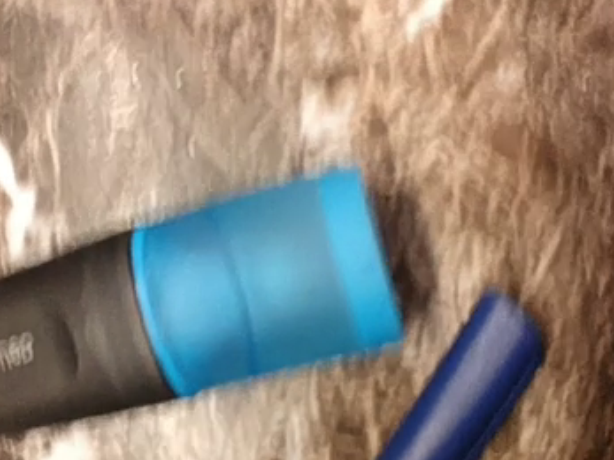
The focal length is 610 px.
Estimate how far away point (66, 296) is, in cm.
8.0
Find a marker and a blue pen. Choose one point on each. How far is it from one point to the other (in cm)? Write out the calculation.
Marker: pixel (114, 317), depth ≈ 7.9 cm
Blue pen: pixel (432, 423), depth ≈ 8.5 cm
Offset across the image ≈ 4.7 cm
Depth offset = 8.5 - 7.9 = 0.6 cm
Straight-line distance = √(offset across the image² + depth offset²) = √(4.7² + 0.6²) = 4.7 cm
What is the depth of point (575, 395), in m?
0.091
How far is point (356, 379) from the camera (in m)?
0.093
